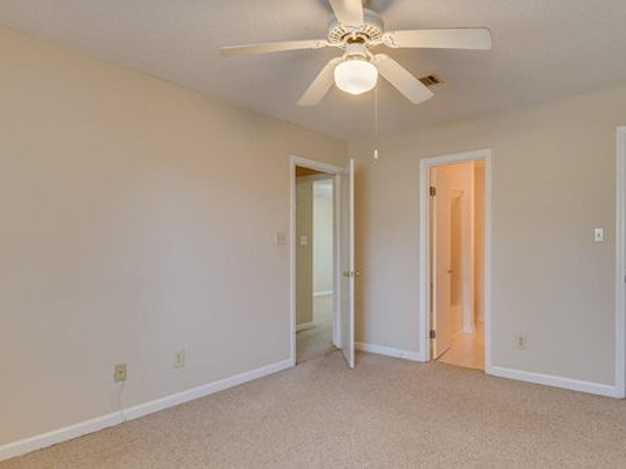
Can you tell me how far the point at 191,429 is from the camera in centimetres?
256

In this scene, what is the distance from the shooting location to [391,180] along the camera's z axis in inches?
166

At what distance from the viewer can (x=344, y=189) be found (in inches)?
168

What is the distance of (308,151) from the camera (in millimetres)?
4058

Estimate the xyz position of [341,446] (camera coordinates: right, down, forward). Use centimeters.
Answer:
(17, 123, 229)

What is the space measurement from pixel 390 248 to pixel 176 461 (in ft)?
9.07

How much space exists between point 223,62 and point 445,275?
3008 millimetres

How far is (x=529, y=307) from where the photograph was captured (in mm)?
3282

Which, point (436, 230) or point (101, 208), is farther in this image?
point (436, 230)

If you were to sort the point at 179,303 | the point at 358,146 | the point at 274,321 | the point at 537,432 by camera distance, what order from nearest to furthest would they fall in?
1. the point at 537,432
2. the point at 179,303
3. the point at 274,321
4. the point at 358,146

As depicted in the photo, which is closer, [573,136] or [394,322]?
[573,136]

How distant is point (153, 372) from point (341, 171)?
2.65 m

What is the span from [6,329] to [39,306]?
18cm

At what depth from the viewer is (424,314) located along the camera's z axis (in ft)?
12.9

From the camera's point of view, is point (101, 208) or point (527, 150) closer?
point (101, 208)

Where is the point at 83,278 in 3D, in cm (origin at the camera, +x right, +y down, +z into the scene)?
(-141, 27, 256)

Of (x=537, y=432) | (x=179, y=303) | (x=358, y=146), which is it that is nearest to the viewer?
(x=537, y=432)

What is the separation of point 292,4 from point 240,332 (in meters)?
2.47

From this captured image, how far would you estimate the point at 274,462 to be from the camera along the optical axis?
214 centimetres

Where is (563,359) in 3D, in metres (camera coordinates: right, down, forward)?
(2.03, 1.01, 3.10)

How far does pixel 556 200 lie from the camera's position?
315 centimetres

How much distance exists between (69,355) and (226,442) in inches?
42.5

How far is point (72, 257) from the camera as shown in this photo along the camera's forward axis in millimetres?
2514
